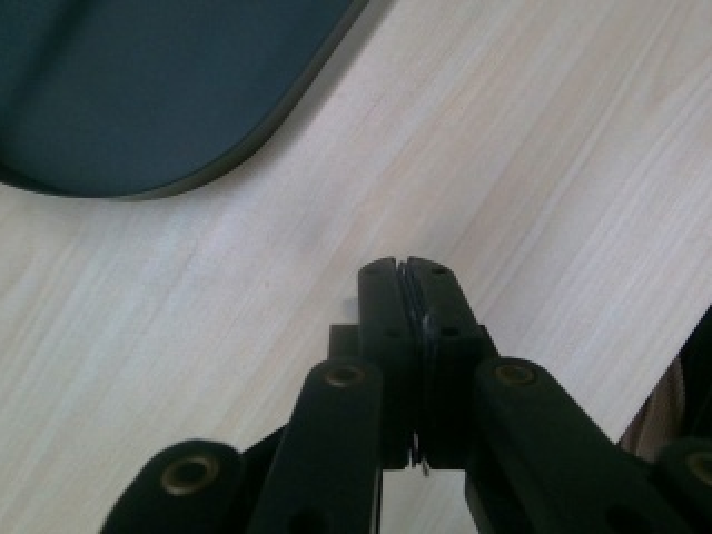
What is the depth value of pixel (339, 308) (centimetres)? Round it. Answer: 19 cm.
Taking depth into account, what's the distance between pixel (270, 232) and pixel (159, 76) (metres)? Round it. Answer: 0.07 m.
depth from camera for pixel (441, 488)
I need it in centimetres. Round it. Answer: 20 cm.
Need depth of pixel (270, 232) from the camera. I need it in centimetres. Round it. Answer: 19 cm.
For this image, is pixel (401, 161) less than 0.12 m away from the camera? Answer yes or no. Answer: No.
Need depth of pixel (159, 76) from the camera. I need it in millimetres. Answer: 181 mm.
